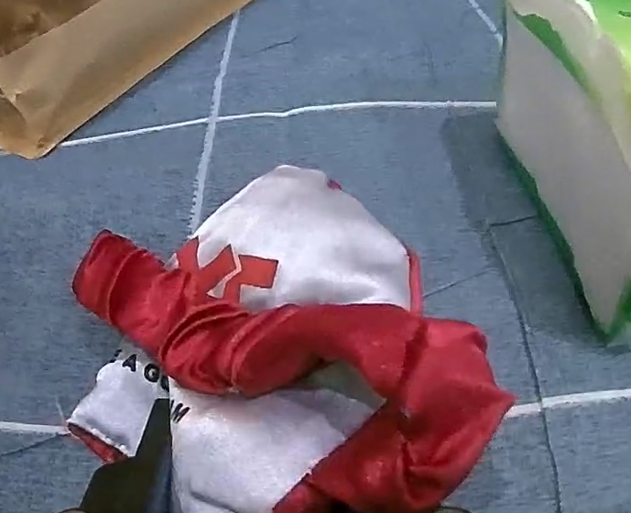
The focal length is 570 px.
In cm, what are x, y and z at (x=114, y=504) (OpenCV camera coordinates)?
(-3.1, 3.8, 7.7)

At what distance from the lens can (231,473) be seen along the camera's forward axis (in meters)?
0.083

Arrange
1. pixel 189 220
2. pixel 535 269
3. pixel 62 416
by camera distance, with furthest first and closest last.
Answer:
pixel 189 220
pixel 535 269
pixel 62 416

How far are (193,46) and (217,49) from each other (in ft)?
0.047

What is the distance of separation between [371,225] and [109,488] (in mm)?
72

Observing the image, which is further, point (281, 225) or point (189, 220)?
point (189, 220)

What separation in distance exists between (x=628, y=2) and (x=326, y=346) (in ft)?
0.389

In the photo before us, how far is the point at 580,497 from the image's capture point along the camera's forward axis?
0.110 meters

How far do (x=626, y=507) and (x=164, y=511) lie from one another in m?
0.101

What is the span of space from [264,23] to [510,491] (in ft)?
0.771

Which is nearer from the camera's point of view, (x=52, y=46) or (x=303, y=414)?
(x=303, y=414)

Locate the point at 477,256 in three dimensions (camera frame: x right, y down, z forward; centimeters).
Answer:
(4.7, 0.0, 15.8)

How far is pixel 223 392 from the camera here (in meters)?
0.094

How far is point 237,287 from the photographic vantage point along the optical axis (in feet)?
0.378

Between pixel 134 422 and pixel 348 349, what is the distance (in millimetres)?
67

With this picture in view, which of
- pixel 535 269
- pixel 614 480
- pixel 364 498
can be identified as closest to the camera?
pixel 364 498

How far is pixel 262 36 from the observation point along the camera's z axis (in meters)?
0.253

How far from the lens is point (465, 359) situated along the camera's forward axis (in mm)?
74

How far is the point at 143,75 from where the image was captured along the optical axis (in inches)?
9.46

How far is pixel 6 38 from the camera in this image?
0.177 metres

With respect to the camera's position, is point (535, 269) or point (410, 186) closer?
point (535, 269)

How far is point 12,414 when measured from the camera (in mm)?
132

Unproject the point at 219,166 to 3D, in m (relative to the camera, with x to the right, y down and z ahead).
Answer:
(-0.033, -0.031, 0.191)
